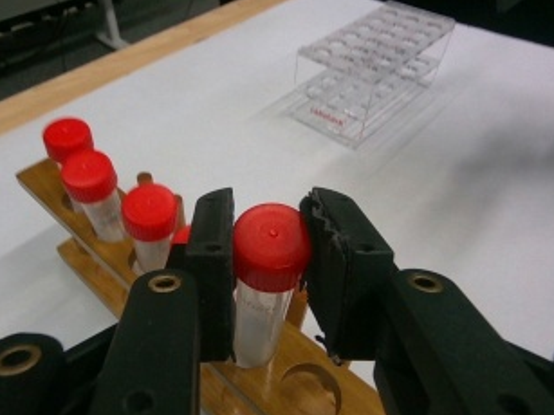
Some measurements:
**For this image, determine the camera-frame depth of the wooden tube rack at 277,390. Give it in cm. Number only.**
14.4

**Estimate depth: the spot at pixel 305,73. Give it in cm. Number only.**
46.6

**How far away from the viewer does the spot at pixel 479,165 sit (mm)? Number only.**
376

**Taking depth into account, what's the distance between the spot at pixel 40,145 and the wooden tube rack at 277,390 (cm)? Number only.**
33.7

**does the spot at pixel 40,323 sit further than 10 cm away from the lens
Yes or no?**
Yes.

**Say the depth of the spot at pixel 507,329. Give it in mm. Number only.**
265

